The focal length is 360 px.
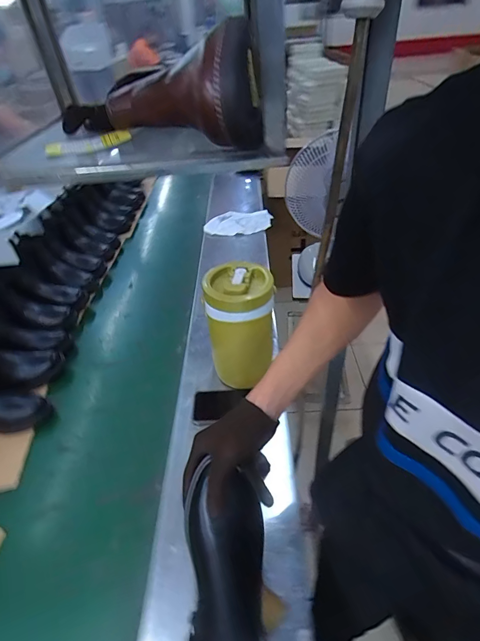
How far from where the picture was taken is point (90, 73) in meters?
1.987

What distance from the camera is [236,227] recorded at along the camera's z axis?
1334 millimetres

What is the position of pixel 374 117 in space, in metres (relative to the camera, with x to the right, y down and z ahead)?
(0.158, -0.237, 0.416)

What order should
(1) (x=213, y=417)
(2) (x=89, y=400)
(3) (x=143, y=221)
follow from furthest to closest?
(3) (x=143, y=221) > (2) (x=89, y=400) > (1) (x=213, y=417)

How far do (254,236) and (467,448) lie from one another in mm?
1131

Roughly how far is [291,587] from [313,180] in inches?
37.32

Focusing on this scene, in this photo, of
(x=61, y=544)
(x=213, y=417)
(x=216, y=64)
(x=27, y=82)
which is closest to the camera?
(x=216, y=64)

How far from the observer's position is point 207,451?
425 mm

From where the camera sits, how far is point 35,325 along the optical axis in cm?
92.8

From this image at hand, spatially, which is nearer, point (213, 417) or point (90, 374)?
point (213, 417)

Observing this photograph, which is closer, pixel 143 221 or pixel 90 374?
pixel 90 374

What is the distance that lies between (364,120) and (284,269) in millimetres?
1682

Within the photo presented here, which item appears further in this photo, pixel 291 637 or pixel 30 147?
pixel 291 637

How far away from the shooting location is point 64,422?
77.9cm

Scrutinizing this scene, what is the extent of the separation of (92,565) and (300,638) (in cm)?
33.3

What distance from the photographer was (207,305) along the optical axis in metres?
0.659

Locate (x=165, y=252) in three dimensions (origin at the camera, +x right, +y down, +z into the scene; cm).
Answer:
(-29.9, -27.4, 142.6)

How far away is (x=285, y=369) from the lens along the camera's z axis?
1.418 ft

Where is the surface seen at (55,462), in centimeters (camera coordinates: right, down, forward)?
(-36.6, 28.1, 70.5)

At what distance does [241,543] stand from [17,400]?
613mm

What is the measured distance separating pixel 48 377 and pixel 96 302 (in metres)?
0.310

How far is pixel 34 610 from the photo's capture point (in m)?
0.534

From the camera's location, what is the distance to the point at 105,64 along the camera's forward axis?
7.348ft
